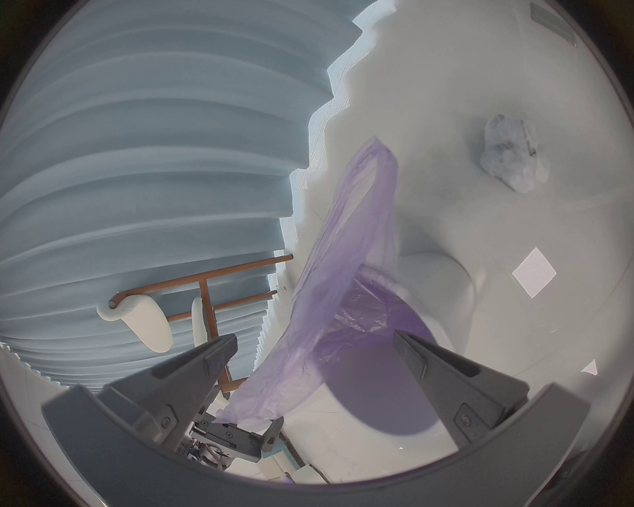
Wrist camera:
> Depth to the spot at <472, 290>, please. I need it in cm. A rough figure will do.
The depth is 23 centimetres.
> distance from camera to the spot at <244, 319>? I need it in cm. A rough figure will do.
About 102 centimetres from the camera.
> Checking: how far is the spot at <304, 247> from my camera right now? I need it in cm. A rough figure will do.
Somewhere near 65 centimetres.
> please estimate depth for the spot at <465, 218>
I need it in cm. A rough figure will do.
The depth is 23 centimetres.
